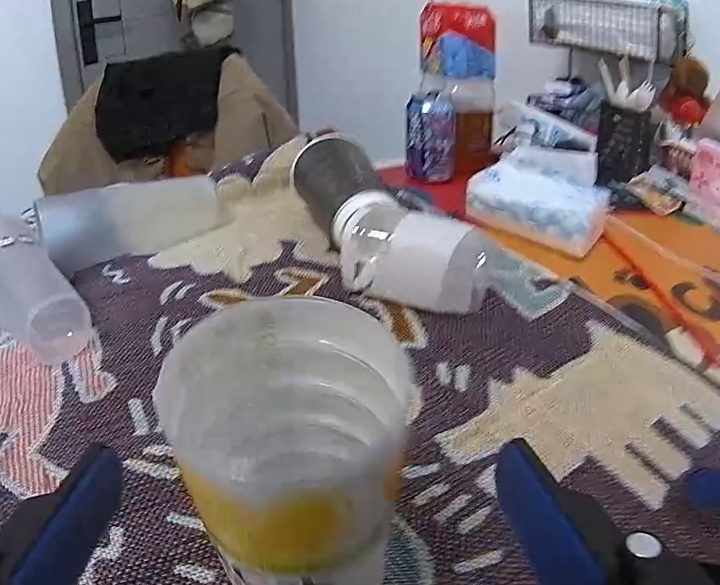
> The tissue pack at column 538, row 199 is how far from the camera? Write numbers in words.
Forty-six centimetres
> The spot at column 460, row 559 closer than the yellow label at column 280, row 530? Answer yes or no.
No
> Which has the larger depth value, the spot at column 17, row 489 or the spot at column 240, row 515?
The spot at column 17, row 489
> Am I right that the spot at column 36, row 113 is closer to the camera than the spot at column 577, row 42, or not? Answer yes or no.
No
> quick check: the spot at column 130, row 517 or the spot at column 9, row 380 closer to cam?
The spot at column 130, row 517
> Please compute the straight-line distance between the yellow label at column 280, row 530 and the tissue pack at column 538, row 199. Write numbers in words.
Forty-four centimetres
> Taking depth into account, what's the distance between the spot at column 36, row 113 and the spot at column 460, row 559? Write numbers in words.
One hundred seventy-six centimetres
